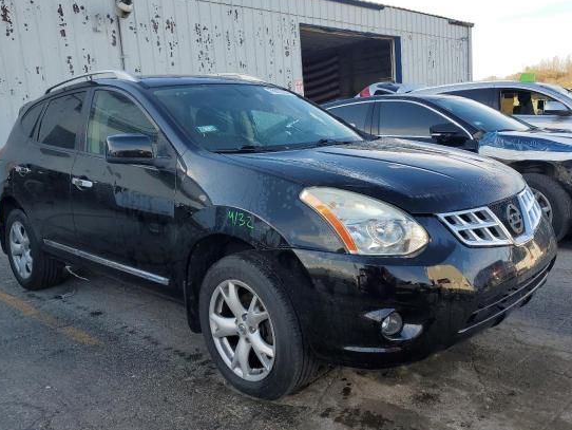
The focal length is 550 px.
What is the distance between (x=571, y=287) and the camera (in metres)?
4.25

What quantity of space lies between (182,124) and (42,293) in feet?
8.18

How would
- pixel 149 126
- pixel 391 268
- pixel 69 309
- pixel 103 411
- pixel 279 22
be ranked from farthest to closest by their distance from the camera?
1. pixel 279 22
2. pixel 69 309
3. pixel 149 126
4. pixel 103 411
5. pixel 391 268

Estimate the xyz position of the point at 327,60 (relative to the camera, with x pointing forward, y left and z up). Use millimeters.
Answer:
(21594, -1637, 6058)

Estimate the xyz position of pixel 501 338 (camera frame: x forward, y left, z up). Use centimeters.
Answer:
(339, -131, -75)

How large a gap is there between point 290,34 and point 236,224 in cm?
1115

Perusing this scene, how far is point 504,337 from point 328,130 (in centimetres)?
174

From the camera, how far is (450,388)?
2851mm

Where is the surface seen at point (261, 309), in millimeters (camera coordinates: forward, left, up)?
(2695, 122, -459)

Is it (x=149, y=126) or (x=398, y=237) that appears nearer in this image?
(x=398, y=237)

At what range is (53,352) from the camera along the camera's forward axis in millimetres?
3527

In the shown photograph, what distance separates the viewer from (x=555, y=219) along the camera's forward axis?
17.3 ft

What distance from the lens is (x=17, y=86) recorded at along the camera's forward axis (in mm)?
8919

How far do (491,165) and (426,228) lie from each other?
995 mm

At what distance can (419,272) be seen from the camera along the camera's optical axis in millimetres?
2319

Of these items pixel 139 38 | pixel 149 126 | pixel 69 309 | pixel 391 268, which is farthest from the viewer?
pixel 139 38

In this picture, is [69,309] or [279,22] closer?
[69,309]

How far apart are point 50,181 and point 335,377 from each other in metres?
2.55

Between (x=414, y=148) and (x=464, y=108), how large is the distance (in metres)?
3.12

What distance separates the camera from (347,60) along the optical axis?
814 inches

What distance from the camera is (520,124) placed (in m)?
6.15

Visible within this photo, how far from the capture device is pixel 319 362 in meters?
2.64

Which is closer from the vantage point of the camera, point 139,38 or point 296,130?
point 296,130
